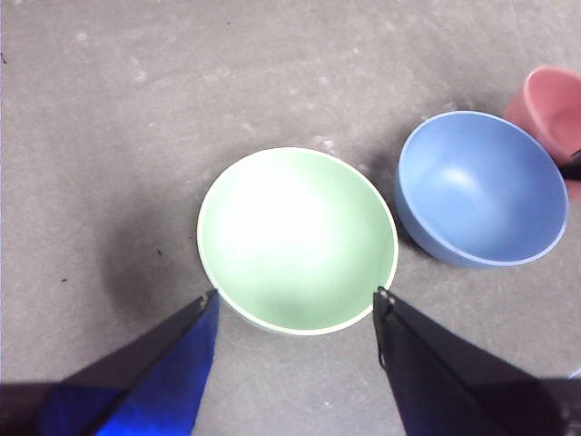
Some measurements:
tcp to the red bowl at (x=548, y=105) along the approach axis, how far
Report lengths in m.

0.333 metres.

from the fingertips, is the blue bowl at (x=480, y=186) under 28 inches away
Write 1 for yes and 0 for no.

1

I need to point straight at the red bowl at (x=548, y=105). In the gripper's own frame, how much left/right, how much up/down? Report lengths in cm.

26.3 centimetres to the right, then 3.1 centimetres up.

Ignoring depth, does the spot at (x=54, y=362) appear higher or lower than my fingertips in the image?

Lower.

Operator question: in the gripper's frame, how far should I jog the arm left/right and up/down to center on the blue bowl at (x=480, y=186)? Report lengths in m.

0.190 metres to the right, then 0.048 metres down.

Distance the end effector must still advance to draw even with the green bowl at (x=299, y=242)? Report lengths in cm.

23.0 centimetres.

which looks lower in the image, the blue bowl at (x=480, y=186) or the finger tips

The finger tips.

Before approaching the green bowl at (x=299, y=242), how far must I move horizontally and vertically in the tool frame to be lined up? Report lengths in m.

0.001 metres to the right, then 0.080 metres down.

